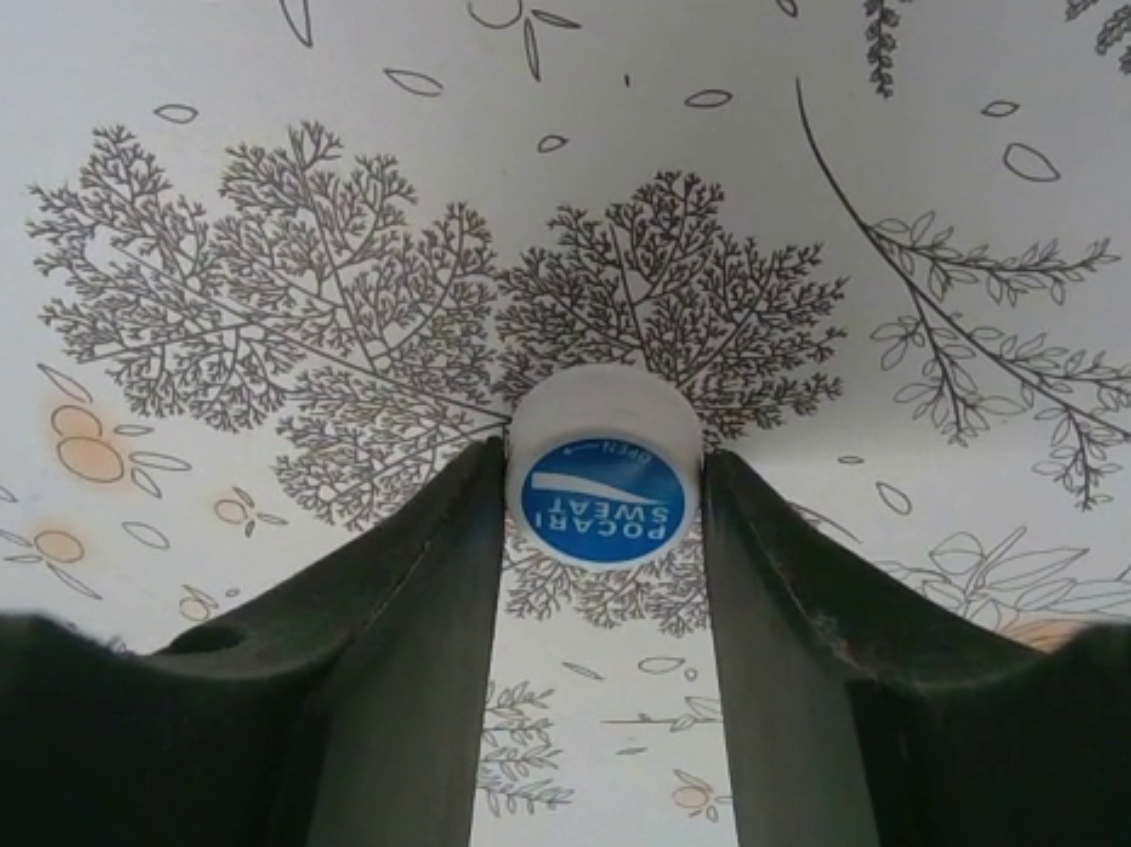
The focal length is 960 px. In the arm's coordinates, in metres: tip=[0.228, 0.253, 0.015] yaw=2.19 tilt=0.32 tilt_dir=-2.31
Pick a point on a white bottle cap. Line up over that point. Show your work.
White bottle cap: at (603, 433)
Spot straight below the gripper: (600, 465)
Error right in the picture: about 0.000 m
Error up in the picture: about 0.012 m
Picture right, in the arm's axes = (cos(yaw), sin(yaw)) = (cos(2.19), sin(2.19)) = (-0.580, 0.814)
Picture up, in the arm's axes = (-sin(yaw), cos(yaw)) = (-0.814, -0.580)
Move = error right * picture right + error up * picture up = 0.000 * (-0.580, 0.814) + 0.012 * (-0.814, -0.580) = (-0.010, -0.007) m
Goal = tip + move = (0.228, 0.253) + (-0.010, -0.007) = (0.218, 0.246) m
Distance to move = sqrt((-0.010)^2 + (-0.007)^2) = 0.012 m
Already lined up (within 0.02 m)? 0.012 < 0.02, so yes
